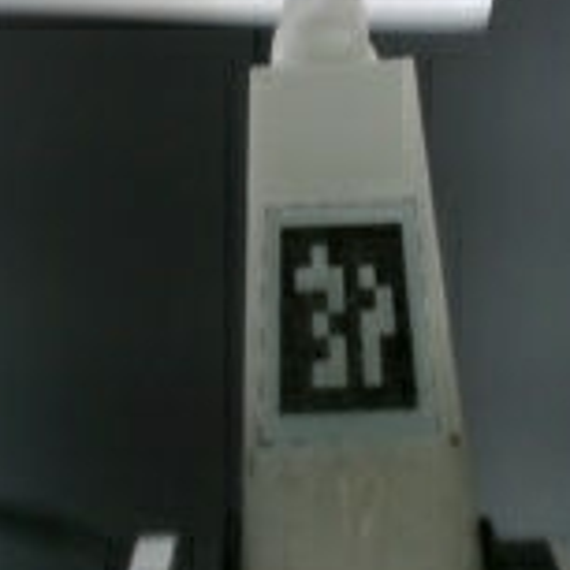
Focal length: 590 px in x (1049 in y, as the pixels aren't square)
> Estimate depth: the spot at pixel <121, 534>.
About 373 mm
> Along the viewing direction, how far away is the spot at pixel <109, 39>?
About 243 mm
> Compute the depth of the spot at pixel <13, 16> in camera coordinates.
About 239 mm
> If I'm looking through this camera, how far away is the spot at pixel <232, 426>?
About 336 mm
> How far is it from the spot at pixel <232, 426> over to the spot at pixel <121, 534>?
About 90 mm
